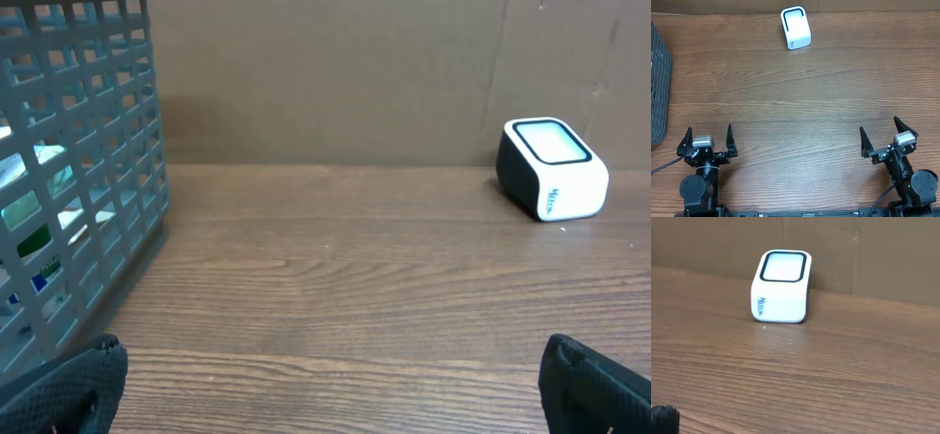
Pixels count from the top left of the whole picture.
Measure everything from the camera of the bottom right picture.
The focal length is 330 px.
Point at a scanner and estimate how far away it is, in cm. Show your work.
Pixel: (782, 286)
Opposite edges: (752, 284), (809, 288)
Size in pixels = √((809 - 752)² + (288 - 284)²) = 57 px
True size ≈ 9.3 cm
Depth = focal length × true size / size in pixels = 330 × 9.3 / 57 = 53.8 cm
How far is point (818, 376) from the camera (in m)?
0.416
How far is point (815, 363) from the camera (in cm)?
44.1
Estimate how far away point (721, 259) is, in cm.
72.7
